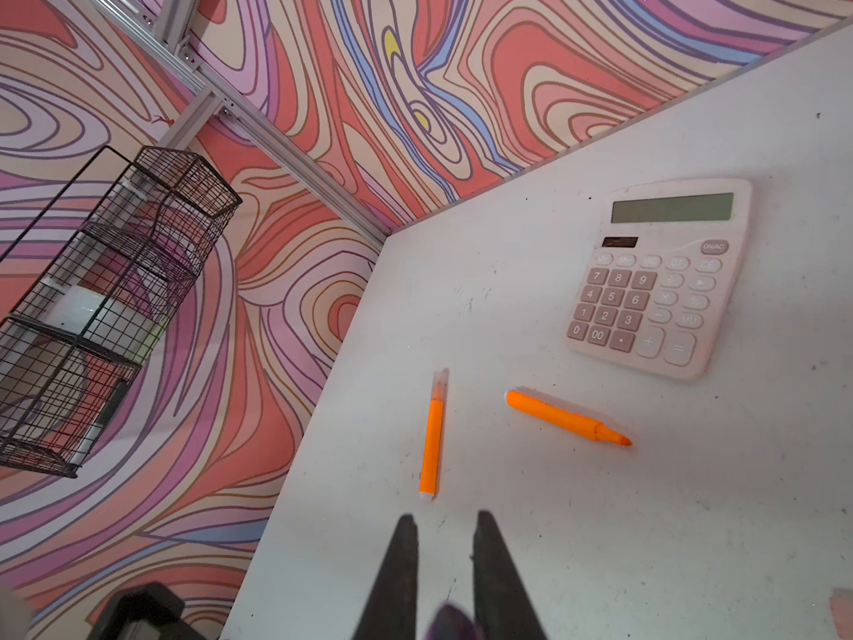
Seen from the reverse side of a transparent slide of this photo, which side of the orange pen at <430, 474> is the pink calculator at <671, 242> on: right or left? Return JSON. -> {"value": "left"}
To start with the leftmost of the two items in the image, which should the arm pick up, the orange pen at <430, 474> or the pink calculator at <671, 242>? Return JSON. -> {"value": "the orange pen"}
